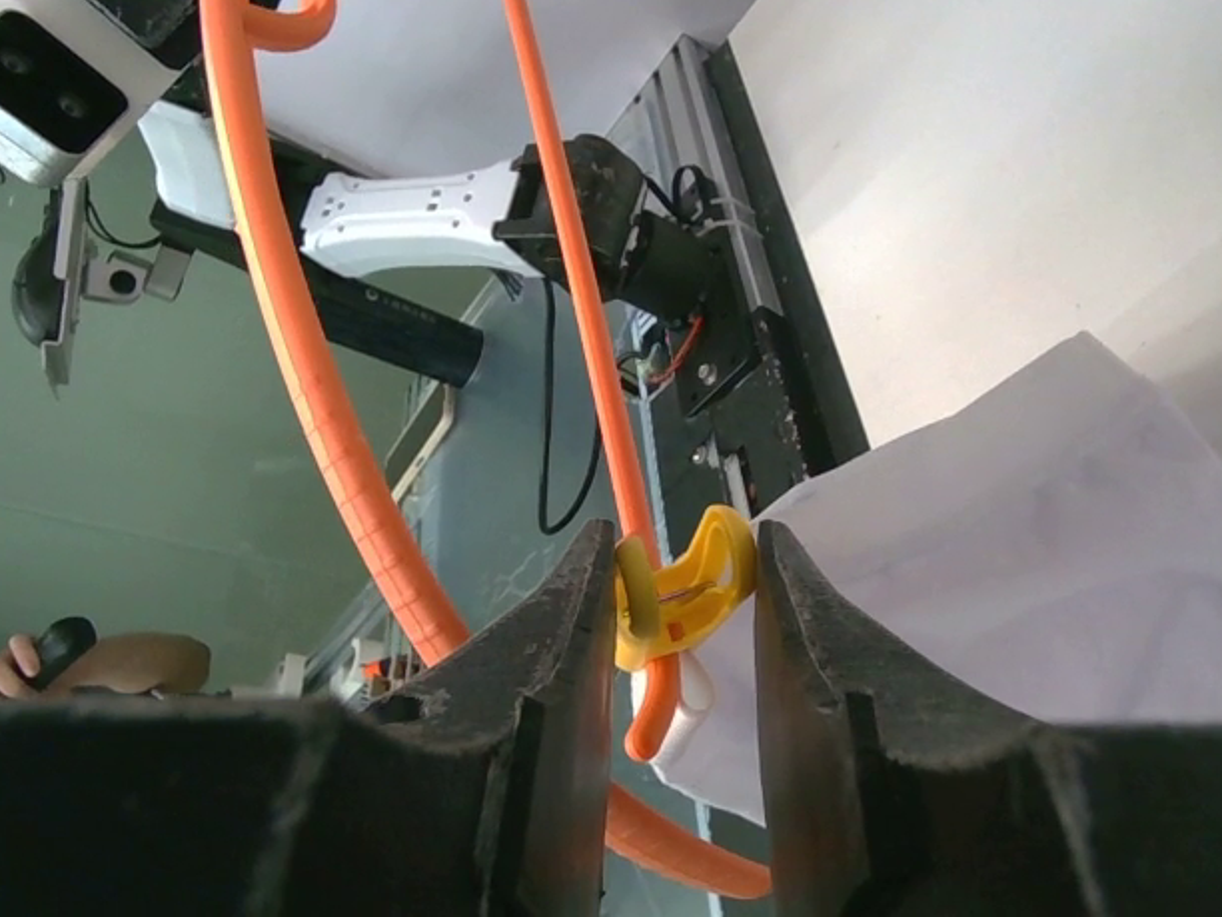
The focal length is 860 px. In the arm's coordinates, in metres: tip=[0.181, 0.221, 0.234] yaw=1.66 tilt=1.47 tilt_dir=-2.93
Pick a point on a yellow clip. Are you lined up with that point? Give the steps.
Yellow clip: at (685, 582)
Going straight down, the gripper lands at: (1176, 680)
Error right in the image ~ 0.006 m (as if seen from straight overhead; perspective puts the point's pixel left of the landing spot)
Error up in the image ~ -0.012 m (as if seen from straight overhead; perspective puts the point's pixel above the landing spot)
Image right, in the arm's axes = (cos(yaw), sin(yaw)) = (cos(1.66), sin(1.66)) = (-0.089, 0.996)
Image up, in the arm's axes = (-sin(yaw), cos(yaw)) = (-0.996, -0.089)
Move = error right * image right + error up * image up = 0.006 * (-0.089, 0.996) + (-0.012) * (-0.996, -0.089) = (0.011, 0.007) m
Target = tip + move = (0.181, 0.221) + (0.011, 0.007) = (0.192, 0.228) m
Length of the move = sqrt(0.011**2 + 0.007**2) = 0.013 m
Lined up (within 0.02 m)? 0.013 < 0.02, so yes
